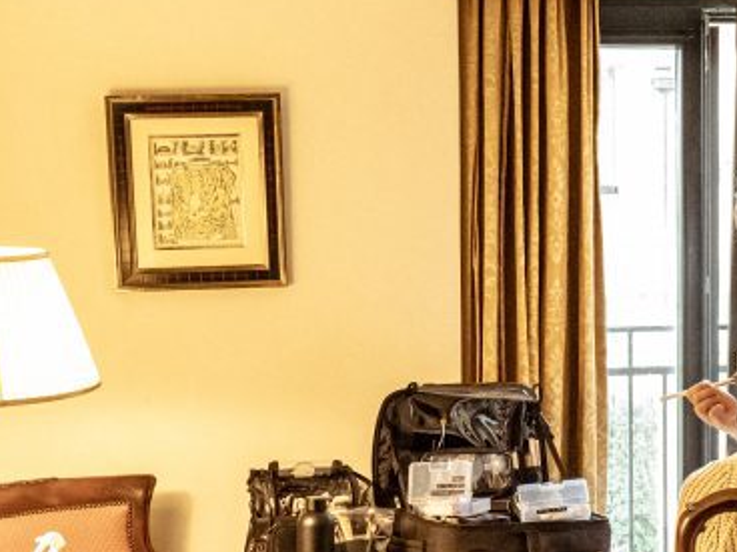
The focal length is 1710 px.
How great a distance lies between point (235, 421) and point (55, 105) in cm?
81

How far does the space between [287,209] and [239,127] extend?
0.70 ft

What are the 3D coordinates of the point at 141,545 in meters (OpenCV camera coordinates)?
(-0.49, 0.58, 3.71)

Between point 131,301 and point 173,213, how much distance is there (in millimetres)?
222

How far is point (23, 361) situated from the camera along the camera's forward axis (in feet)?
8.38

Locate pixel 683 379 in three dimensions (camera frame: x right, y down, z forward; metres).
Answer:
(0.81, 0.26, 4.36)

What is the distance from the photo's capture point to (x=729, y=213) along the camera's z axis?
434cm

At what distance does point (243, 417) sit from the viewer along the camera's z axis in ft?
13.0

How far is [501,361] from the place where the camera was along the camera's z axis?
4.06 meters

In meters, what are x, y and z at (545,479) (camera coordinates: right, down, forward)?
(0.38, 0.43, 3.62)

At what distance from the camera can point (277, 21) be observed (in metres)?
3.96

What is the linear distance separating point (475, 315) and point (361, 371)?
0.30m

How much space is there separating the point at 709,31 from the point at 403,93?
0.87 metres

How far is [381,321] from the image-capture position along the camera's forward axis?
3.99m

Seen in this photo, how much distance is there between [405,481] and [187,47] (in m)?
1.15

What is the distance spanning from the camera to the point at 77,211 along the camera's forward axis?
395 centimetres

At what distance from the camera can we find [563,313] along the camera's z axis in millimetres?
4037

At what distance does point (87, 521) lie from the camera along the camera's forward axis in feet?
12.0
